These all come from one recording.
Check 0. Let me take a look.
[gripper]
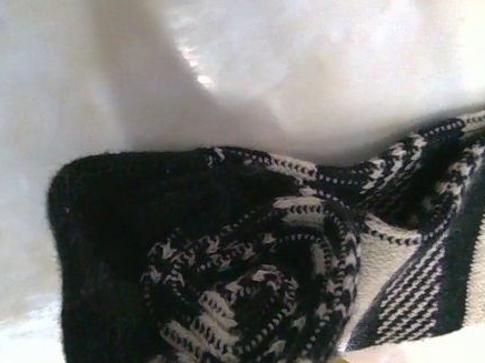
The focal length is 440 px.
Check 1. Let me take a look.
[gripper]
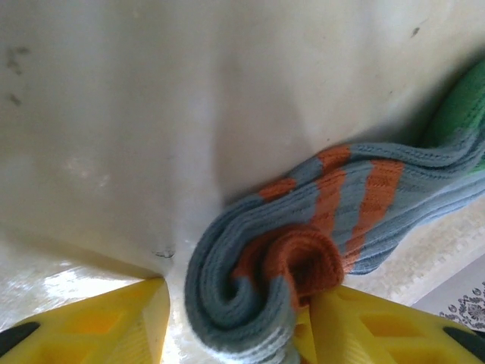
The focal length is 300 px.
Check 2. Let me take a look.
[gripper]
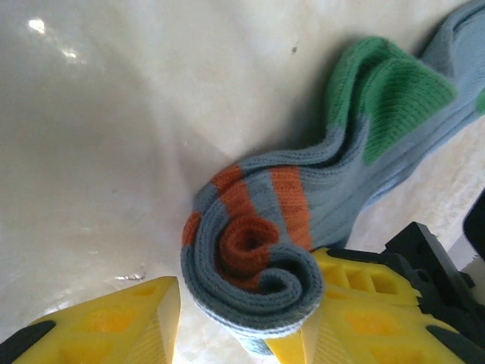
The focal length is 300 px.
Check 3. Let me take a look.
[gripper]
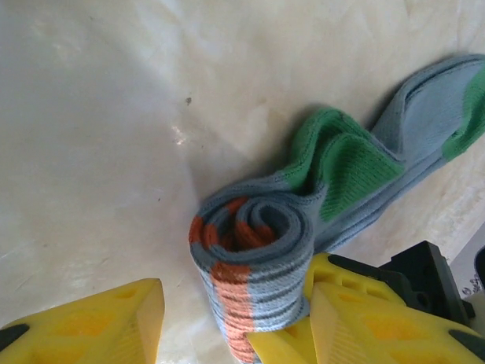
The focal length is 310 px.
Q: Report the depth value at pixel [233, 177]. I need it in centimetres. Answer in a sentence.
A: The range from the camera to pixel [233, 177] is 11.1 cm.
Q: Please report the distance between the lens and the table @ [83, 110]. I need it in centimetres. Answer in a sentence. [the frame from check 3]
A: The scene depth at the table @ [83, 110] is 7.0 cm.
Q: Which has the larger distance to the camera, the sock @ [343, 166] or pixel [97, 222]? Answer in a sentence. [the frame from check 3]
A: Between the sock @ [343, 166] and pixel [97, 222], the one lying at greater depth is the sock @ [343, 166].
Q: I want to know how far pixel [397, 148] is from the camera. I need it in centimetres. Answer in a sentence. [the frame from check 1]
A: The distance from the camera to pixel [397, 148] is 8.9 cm.
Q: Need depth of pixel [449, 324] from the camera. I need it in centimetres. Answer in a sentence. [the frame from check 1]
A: Measured from the camera, pixel [449, 324] is 6.4 cm away.
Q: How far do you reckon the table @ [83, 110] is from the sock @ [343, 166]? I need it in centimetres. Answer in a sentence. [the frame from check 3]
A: The table @ [83, 110] and the sock @ [343, 166] are 9.8 cm apart.
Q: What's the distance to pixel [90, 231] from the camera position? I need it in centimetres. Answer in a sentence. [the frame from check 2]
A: Pixel [90, 231] appears at a camera distance of 7.5 cm.
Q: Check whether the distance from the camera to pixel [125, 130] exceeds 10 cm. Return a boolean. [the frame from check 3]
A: false
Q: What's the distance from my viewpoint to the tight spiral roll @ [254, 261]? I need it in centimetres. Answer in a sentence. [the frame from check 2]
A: The picture puts the tight spiral roll @ [254, 261] at a depth of 8.8 cm.
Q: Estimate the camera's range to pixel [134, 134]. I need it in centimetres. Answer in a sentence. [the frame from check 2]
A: The distance between the lens and pixel [134, 134] is 7.0 cm.
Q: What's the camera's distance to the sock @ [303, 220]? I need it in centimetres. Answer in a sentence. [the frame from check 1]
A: The depth of the sock @ [303, 220] is 8.8 cm.
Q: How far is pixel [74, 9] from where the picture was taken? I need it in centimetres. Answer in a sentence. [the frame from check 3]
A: Pixel [74, 9] lies at roughly 6.0 cm from the camera.
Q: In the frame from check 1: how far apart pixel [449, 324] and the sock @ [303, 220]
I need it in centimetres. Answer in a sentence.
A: Measured point to point, pixel [449, 324] and the sock @ [303, 220] are 4.1 cm apart.
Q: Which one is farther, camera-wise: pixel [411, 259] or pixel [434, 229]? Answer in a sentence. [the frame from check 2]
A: Of pixel [411, 259] and pixel [434, 229], the more remote from the camera is pixel [434, 229].
